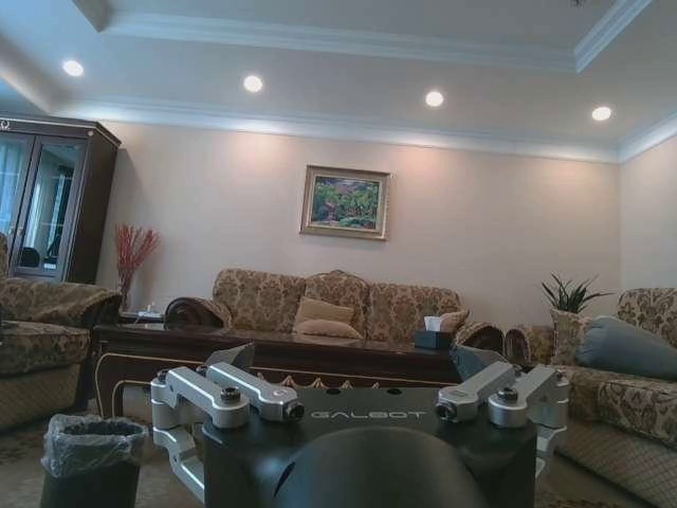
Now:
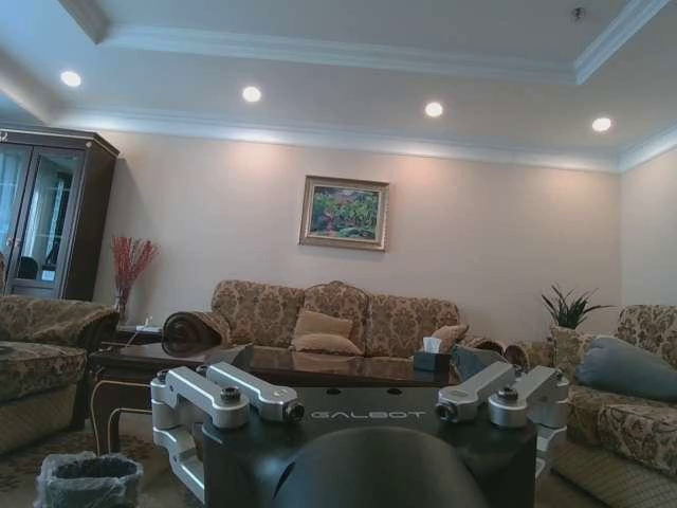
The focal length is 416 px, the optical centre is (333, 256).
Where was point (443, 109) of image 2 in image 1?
[443, 99]
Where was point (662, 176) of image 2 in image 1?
[662, 164]
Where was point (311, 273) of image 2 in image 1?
[312, 262]
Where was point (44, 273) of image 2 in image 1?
[46, 265]
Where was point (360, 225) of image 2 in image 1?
[361, 215]
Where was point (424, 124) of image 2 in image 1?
[424, 114]
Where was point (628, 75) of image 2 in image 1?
[628, 62]
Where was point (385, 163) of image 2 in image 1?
[386, 153]
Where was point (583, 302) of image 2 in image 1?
[583, 290]
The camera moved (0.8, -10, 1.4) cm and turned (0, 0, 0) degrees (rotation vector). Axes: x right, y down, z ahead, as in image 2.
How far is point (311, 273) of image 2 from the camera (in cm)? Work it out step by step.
Same point in image 1: (312, 262)
Lens distortion: small
With the camera's turn undone = (312, 262) rotated by (0, 0, 0) degrees = (312, 262)
Disparity in y = 262 - 273 = -11 px
Pixels from centre = 262 - 256 = 6 px
Depth = (focal length × move down - pixels from centre × move ahead) / disparity = (416 × (-10) - 6 × 1.4) / (-11) = (-4160 - 8.4) / (-11) = -4168.4 / (-11) = 378.9 cm
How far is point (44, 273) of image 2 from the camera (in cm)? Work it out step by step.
Same point in image 1: (46, 265)
Lens distortion: small
With the camera's turn undone = (46, 265) rotated by (0, 0, 0) degrees = (46, 265)
Disparity in y = 265 - 273 = -8 px, too small to triangulate
Depth ≈ 338.7 cm
